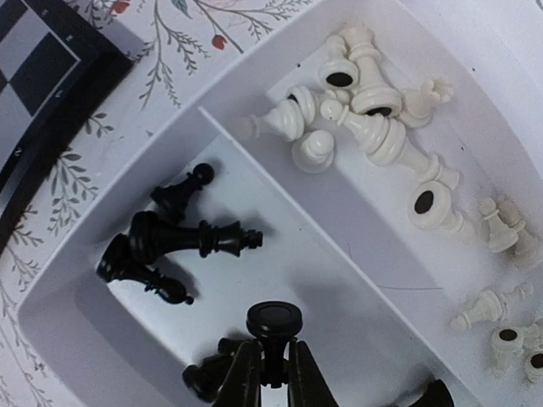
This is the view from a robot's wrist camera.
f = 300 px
Input: Ranking pixel (x=100, y=138) and pixel (x=236, y=70) by distance from the camera, which comes out farther?
Output: Pixel (x=100, y=138).
Input: What's the range from the camera to pixel (x=245, y=182)?
Output: 11 cm.
Input: Pixel (x=151, y=195) — depth?
Output: 10 cm.
